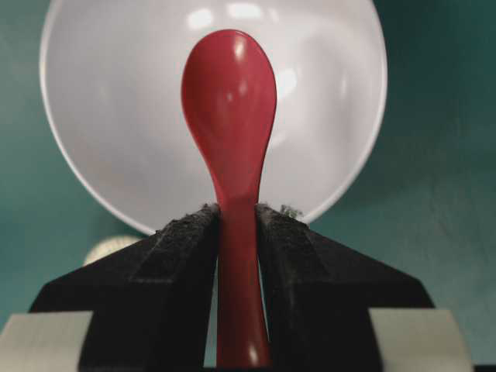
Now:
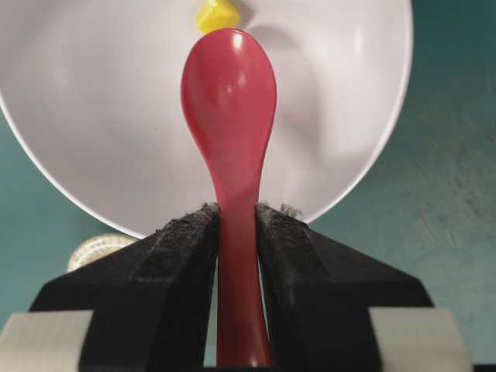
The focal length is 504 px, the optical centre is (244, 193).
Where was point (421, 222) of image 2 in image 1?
[399, 240]
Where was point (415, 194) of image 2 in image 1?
[394, 215]
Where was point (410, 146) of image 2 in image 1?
[390, 172]
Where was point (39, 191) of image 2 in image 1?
[66, 194]
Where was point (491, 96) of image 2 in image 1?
[460, 132]
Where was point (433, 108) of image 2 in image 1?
[411, 139]
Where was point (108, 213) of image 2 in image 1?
[129, 208]
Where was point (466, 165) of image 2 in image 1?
[439, 191]
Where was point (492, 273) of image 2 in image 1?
[462, 291]
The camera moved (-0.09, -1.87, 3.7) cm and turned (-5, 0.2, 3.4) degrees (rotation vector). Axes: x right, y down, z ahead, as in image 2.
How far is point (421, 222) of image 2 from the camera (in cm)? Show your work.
Same point in image 1: (399, 240)
Lens distortion: small
Corrected for the turn = (399, 240) rotated by (5, -0.2, -3.4) degrees = (398, 187)
Disparity in y = 187 - 222 = -35 px
Pixels from centre = 187 - 193 = -6 px
Depth = (focal length * move down - pixels from centre * move ahead) / disparity = (504 * (-1.87) - (-6) * 3.7) / (-35) = (-942.48 - (-22.2)) / (-35) = -920.28 / (-35) = 26.3 cm
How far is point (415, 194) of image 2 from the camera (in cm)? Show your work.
Same point in image 1: (394, 215)
Lens distortion: small
Corrected for the turn = (394, 215) rotated by (5, -0.2, -3.4) degrees = (392, 162)
Disparity in y = 162 - 194 = -32 px
Pixels from centre = 162 - 193 = -31 px
Depth = (focal length * move down - pixels from centre * move ahead) / disparity = (504 * (-1.87) - (-31) * 3.7) / (-32) = (-942.48 - (-114.7)) / (-32) = -827.78 / (-32) = 25.9 cm
